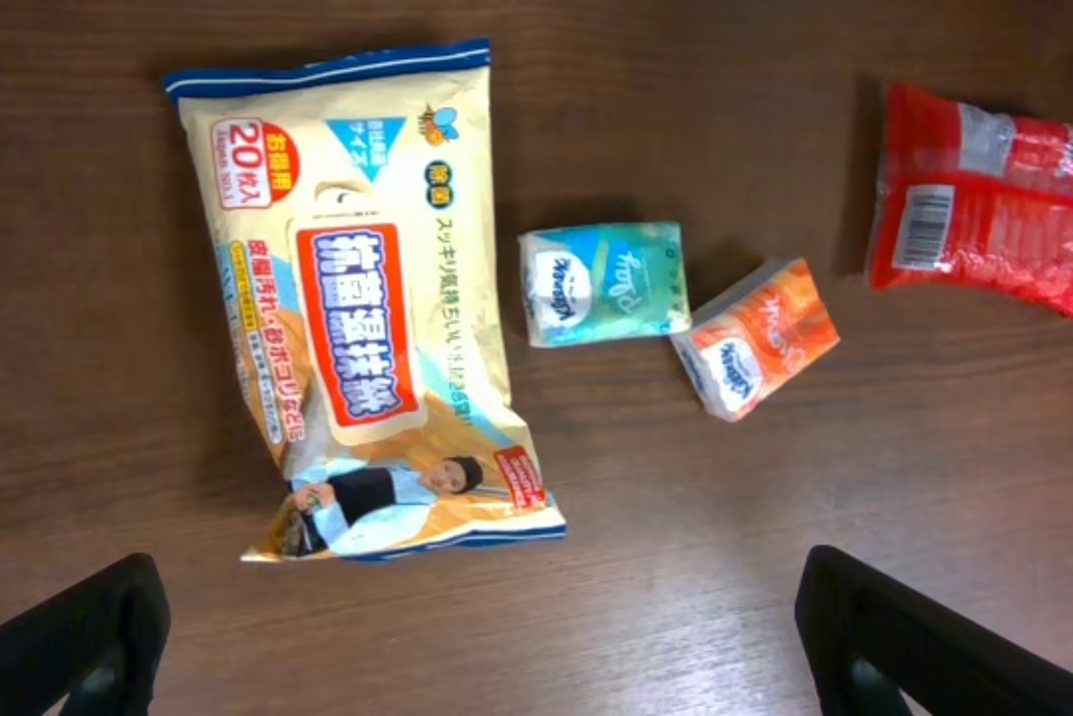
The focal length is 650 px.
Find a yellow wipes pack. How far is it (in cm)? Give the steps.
Location: (336, 146)
Edge pixels: (326, 61), (404, 554)
Size in the image = √((404 − 326)² + (554 − 61)²) = 499 px
Actual size ≈ 21.0 cm
Distance from the camera = focal length × actual size ÷ size in the image = 650 × 21.0 ÷ 499 = 27.4 cm
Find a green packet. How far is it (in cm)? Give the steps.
Location: (601, 271)
Edge pixels: (525, 291), (682, 273)
Size in the image = √((682 − 525)² + (291 − 273)²) = 158 px
Actual size ≈ 7.5 cm
Distance from the camera = focal length × actual size ÷ size in the image = 650 × 7.5 ÷ 158 = 30.9 cm
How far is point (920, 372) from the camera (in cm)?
37.1
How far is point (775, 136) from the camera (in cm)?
34.7
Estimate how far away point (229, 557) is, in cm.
28.8
